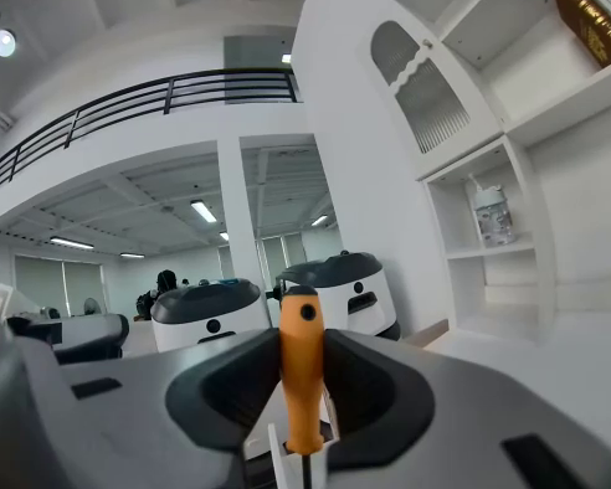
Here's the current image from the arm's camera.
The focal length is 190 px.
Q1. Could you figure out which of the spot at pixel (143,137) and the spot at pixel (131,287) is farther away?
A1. the spot at pixel (131,287)

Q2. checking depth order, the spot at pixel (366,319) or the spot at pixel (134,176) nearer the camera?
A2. the spot at pixel (366,319)

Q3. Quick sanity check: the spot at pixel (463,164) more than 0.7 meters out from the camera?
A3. no

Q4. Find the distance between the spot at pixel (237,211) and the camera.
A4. 1.54 meters

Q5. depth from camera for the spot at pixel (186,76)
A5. 1.69 meters

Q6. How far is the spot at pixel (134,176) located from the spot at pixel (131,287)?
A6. 4.18 meters

